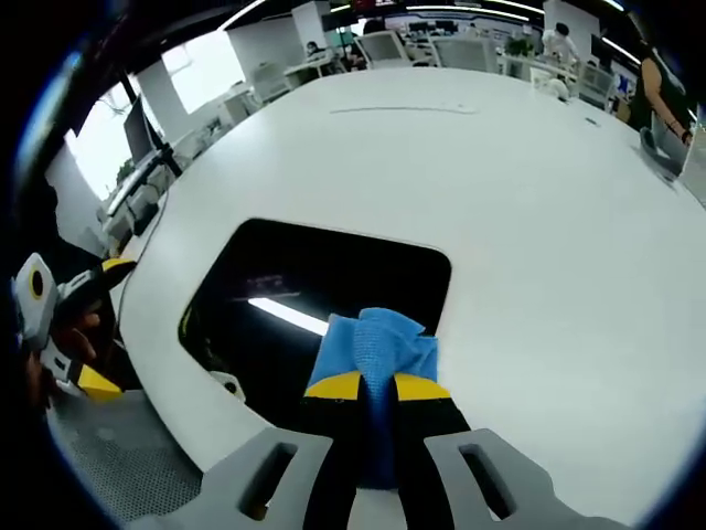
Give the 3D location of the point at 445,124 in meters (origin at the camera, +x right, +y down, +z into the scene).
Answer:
(0.122, -0.228, 0.295)

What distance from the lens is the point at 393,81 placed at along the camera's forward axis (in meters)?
0.526

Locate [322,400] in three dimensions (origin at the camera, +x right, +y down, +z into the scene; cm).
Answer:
(-1.7, 4.9, 7.8)

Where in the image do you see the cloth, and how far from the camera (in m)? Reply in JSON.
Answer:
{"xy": [377, 342], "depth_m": 0.111}

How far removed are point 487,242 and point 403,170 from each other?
0.411 feet

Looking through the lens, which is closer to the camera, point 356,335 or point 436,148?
point 356,335

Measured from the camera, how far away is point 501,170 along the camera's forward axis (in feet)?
0.699

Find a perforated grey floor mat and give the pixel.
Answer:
(121, 464)

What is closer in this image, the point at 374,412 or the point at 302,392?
the point at 374,412

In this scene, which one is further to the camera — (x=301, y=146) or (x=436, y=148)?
(x=301, y=146)

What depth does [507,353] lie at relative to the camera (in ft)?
0.397

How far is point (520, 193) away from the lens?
0.190 m

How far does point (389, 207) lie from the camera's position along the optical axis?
0.209m

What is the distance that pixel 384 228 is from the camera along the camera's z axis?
0.195 metres

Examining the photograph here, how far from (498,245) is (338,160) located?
21.9cm

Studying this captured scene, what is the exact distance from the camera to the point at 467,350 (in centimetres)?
12.9

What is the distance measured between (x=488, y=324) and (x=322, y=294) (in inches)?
4.62

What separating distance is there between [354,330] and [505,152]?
0.931 feet

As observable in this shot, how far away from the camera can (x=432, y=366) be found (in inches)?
4.63
